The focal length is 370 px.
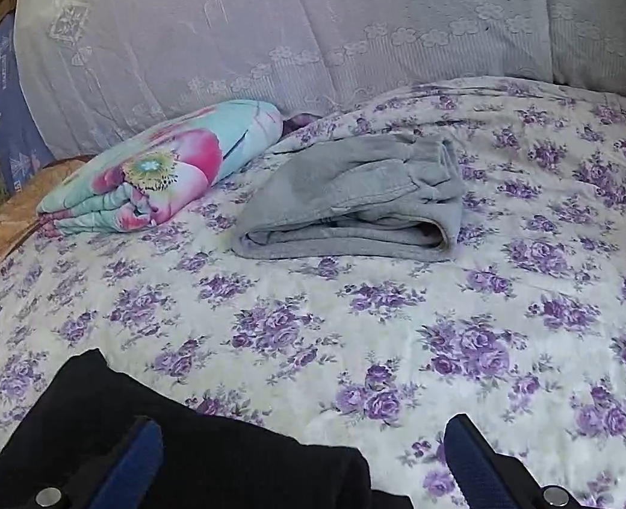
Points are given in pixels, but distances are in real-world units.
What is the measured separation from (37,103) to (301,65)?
0.927 metres

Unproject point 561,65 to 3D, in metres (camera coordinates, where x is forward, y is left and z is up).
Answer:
(0.508, -0.452, 0.374)

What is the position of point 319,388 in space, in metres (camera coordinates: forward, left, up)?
(0.232, -0.005, -0.087)

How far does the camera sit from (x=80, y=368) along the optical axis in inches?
9.97

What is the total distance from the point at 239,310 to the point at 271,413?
129 mm

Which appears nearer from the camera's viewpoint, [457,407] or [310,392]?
[457,407]

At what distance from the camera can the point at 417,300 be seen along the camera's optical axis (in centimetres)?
29.8

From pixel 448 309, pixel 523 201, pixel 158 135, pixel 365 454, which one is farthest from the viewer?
pixel 158 135

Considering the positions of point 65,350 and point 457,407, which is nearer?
point 457,407

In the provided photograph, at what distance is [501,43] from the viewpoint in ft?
1.748

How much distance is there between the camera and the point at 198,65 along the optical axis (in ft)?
2.601

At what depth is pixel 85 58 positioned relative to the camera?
2.710 ft

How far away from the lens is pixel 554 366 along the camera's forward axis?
0.212 metres

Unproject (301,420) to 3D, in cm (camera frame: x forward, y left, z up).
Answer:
(21.1, 0.7, -10.0)

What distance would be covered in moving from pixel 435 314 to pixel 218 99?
768 millimetres

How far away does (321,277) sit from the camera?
0.347 metres

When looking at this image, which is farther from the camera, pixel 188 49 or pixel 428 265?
pixel 188 49

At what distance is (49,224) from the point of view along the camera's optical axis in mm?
668

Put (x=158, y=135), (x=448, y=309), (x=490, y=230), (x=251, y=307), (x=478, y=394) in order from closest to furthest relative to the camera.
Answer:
(x=478, y=394)
(x=448, y=309)
(x=251, y=307)
(x=490, y=230)
(x=158, y=135)

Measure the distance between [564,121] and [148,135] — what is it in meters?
0.812

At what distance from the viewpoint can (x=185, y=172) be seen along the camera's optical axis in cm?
55.9

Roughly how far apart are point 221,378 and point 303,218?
0.654ft

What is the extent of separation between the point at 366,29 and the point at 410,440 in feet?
2.379
